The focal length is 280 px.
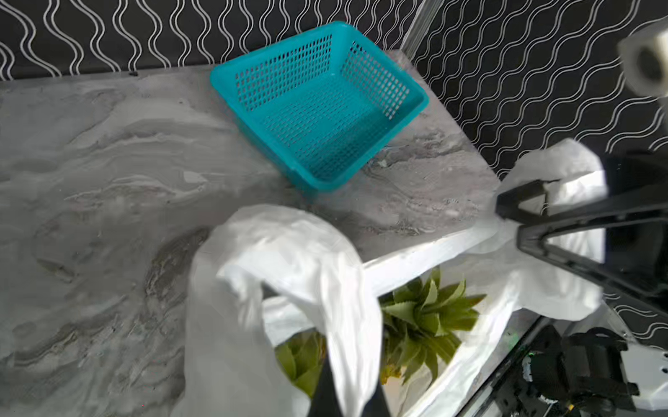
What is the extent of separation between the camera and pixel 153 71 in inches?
20.94

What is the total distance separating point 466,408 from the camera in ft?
1.40

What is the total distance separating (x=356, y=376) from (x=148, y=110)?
562mm

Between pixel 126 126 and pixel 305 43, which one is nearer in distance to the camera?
pixel 126 126

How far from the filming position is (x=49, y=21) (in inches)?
16.68

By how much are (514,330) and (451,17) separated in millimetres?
722

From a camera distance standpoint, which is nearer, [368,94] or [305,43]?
[305,43]

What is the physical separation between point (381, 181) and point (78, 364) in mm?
493

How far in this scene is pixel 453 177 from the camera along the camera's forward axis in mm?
642

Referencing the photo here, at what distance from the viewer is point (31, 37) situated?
1.411ft

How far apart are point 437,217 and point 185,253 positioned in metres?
0.45

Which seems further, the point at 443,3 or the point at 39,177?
the point at 443,3

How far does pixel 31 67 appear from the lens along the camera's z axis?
46.1cm

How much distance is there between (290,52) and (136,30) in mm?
250

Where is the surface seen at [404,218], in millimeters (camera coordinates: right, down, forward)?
(141, 18, 548)

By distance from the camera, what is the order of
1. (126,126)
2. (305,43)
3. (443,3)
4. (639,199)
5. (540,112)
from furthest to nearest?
(443,3) > (540,112) > (305,43) > (126,126) > (639,199)

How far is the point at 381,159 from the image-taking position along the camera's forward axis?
23.62 inches

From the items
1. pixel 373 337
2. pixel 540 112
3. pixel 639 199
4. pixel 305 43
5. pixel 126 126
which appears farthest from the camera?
pixel 540 112

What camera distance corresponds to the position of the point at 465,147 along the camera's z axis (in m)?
0.70

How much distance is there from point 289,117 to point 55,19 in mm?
358

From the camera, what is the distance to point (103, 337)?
0.35 m

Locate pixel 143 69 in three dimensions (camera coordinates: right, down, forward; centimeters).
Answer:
(-34.6, -23.9, 52.7)

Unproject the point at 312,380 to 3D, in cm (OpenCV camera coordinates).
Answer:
(-1.6, 12.3, 22.2)
